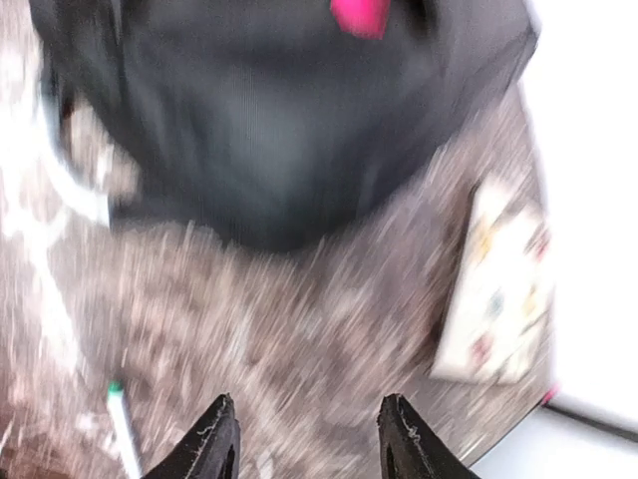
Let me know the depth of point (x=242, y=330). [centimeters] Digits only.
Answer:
24.5
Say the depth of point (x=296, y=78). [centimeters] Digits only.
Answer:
17.6
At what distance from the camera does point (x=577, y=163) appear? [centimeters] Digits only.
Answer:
38.7
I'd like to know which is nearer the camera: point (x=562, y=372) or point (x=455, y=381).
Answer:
point (x=455, y=381)
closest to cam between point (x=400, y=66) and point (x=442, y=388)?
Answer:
point (x=400, y=66)
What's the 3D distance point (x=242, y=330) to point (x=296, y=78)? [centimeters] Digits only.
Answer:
17.7
